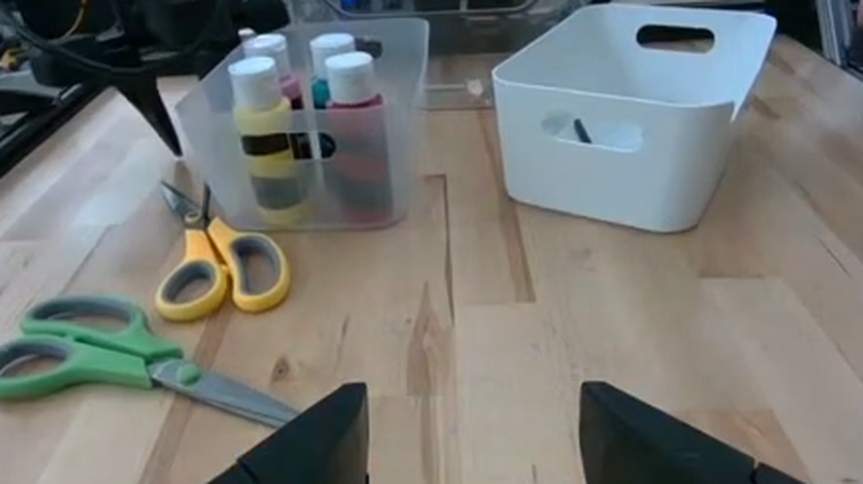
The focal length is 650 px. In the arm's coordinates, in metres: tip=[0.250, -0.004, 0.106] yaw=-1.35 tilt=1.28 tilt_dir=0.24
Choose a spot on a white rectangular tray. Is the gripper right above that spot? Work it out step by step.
White rectangular tray: at (631, 110)
Going straight down, the gripper lands: below the picture
Gap right in the picture ≈ 0.096 m
Gap up in the picture ≈ 0.250 m
Picture right, in the arm's axes = (cos(yaw), sin(yaw)) = (cos(-1.35), sin(-1.35)) = (0.219, -0.976)
Picture up, in the arm's axes = (-sin(yaw), cos(yaw)) = (0.976, 0.219)
Move = gap right · picture right + gap up · picture up = 0.096 · (0.219, -0.976) + 0.250 · (0.976, 0.219) = (0.265, -0.039) m
New position = tip + move = (0.250, -0.004) + (0.265, -0.039) = (0.515, -0.043) m
Length of the move = √(0.265² + (-0.039)²) = 0.268 m
Lined up (within 0.02 m)? 0.268 ≥ 0.02, so no
